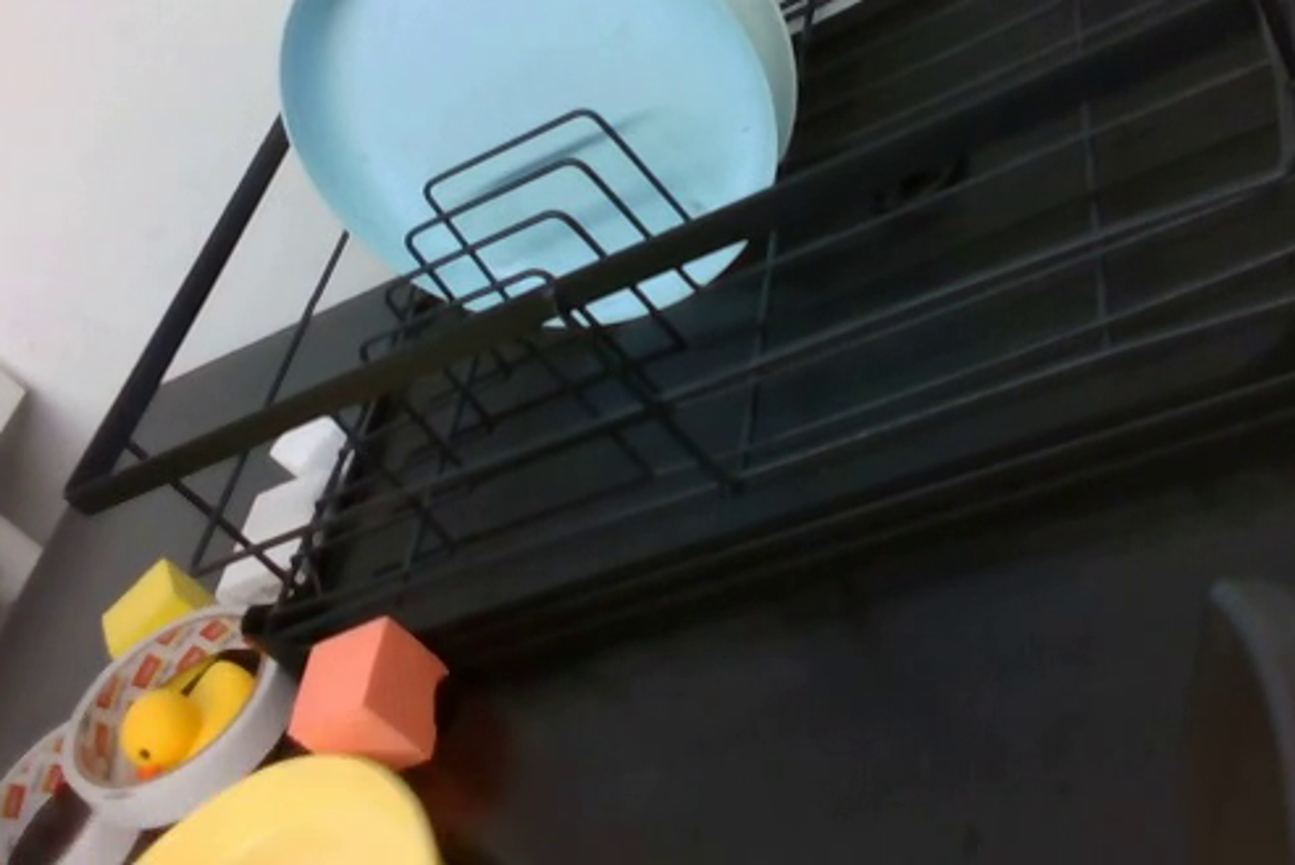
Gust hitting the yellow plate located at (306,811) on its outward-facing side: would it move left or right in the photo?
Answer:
right
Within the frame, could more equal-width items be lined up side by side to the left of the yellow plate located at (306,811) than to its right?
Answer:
no
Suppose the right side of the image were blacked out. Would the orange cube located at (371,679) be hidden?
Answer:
no
